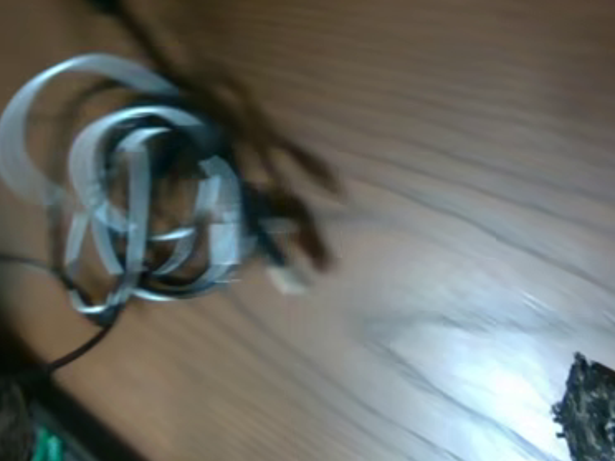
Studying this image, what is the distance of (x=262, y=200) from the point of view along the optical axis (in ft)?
0.760

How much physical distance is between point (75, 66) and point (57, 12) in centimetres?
3.3

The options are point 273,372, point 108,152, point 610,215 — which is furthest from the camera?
point 108,152

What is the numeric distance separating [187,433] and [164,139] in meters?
0.163

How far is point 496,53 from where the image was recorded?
16.5 centimetres

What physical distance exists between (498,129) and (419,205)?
1.44 inches

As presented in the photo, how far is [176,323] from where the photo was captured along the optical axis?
0.927 ft

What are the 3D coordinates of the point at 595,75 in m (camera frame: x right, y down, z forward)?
(0.079, -0.043, 0.151)

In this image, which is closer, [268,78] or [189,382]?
[268,78]

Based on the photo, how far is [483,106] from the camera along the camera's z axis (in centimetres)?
17.0

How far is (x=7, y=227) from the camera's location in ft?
1.250

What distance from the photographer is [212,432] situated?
11.07 inches

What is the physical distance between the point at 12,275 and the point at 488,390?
35.0cm

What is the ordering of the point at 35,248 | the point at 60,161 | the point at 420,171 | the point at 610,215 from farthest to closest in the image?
the point at 35,248 > the point at 60,161 > the point at 420,171 > the point at 610,215

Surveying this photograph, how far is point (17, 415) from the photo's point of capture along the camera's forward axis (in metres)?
0.091

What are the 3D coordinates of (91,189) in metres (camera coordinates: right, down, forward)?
(-0.124, -0.024, 0.301)

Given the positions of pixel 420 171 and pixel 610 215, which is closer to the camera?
pixel 610 215

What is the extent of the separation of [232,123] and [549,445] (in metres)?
0.171

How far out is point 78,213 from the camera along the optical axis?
32.0 cm

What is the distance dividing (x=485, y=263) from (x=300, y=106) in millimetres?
91

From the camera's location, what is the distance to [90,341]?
0.340 metres

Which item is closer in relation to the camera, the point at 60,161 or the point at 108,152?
the point at 108,152

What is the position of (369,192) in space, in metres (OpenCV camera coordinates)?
(0.023, -0.014, 0.200)
